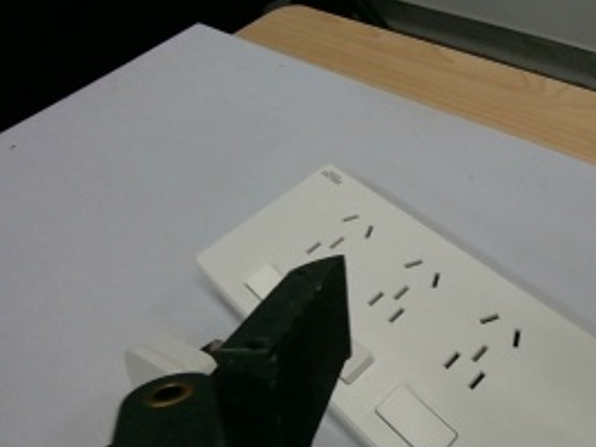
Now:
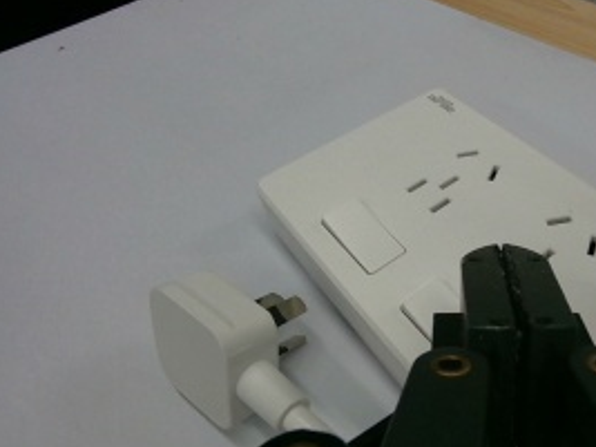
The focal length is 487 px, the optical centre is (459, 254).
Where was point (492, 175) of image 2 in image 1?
[368, 233]
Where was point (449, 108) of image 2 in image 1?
[338, 181]
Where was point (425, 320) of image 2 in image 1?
hidden
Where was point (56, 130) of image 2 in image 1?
[22, 224]
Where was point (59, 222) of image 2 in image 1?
[38, 303]
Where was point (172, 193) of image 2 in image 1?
[129, 268]
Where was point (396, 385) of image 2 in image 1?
hidden
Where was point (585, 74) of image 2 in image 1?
[454, 130]
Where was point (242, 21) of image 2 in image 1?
[171, 105]
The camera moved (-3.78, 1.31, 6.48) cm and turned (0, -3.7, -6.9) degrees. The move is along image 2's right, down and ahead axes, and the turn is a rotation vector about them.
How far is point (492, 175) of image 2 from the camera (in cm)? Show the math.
In image 1: (368, 233)
Lens distortion: small
With the camera's turn undone = (368, 233) rotated by (0, 3.7, 6.9) degrees = (403, 224)
Disparity in x = 403 - 492 = -89 px
Pixels from centre = 403 - 459 = -56 px
Depth = (focal length * move right - pixels from centre * move ahead) / disparity = (487 * (-3.78) - (-56) * 6.48) / (-89) = (-1840.86 - (-362.88)) / (-89) = -1477.98 / (-89) = 16.6 cm
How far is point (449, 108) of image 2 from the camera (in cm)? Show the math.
In image 1: (338, 181)
Lens distortion: small
With the camera's turn undone = (338, 181) rotated by (0, 3.7, 6.9) degrees = (380, 170)
Disparity in x = 380 - 449 = -69 px
Pixels from centre = 380 - 459 = -79 px
Depth = (focal length * move right - pixels from centre * move ahead) / disparity = (487 * (-3.78) - (-79) * 6.48) / (-69) = (-1840.86 - (-511.92)) / (-69) = -1328.94 / (-69) = 19.3 cm
